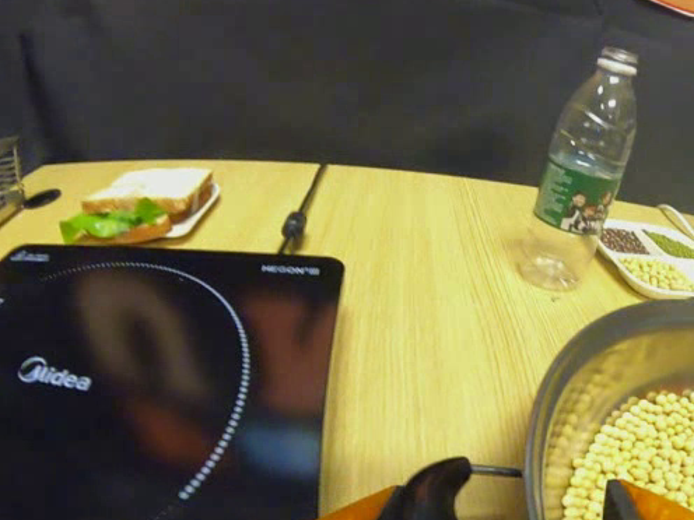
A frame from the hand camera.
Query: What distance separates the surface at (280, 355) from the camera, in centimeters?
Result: That's 19.4 centimeters.
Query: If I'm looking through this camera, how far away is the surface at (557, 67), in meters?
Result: I'd say 0.515 meters.
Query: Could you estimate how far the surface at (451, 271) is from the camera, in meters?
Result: Close to 0.335 meters.
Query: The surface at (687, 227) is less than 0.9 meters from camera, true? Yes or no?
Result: yes
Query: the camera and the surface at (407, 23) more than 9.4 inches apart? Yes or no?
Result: yes
